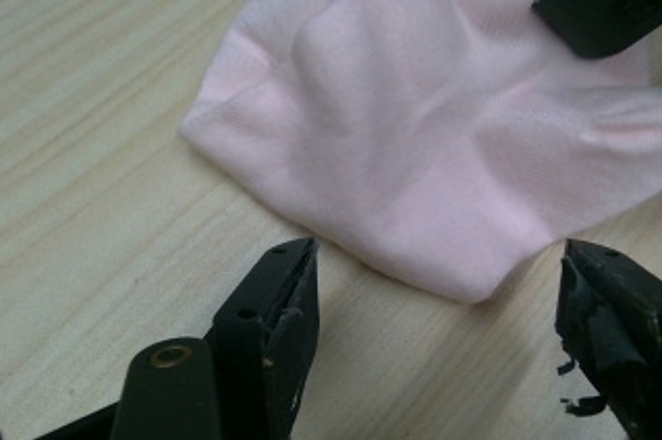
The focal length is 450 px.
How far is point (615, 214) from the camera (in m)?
0.121
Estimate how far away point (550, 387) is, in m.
0.114
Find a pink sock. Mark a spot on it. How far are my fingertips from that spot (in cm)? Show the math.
Where the fingertips would meet: at (439, 279), depth ≈ 11.4 cm
Pink sock: at (407, 119), depth ≈ 11.7 cm
Forward = object depth - fingertip depth = 11.7 - 11.4 = 0.3 cm
Right of the fingertips ≈ -0.8 cm
Down from the fingertips ≈ -4.1 cm
Straight-line distance = sqrt(forward^2 + right^2 + down^2) = sqrt(0.3^2 + (-0.8)^2 + (-4.1)^2) = 4.2 cm
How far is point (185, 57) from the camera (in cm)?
13.7
